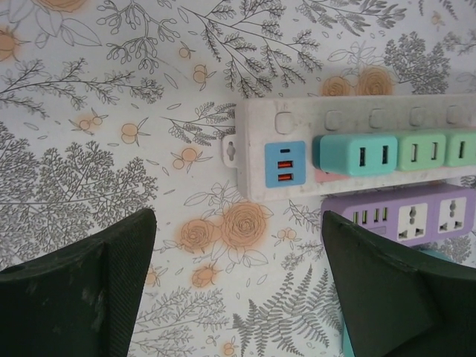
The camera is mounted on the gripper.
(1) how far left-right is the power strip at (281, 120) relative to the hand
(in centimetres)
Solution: right 3.2
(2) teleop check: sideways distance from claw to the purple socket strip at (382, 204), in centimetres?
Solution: right 12.8
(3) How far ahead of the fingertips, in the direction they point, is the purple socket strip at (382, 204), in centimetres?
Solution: 6.7
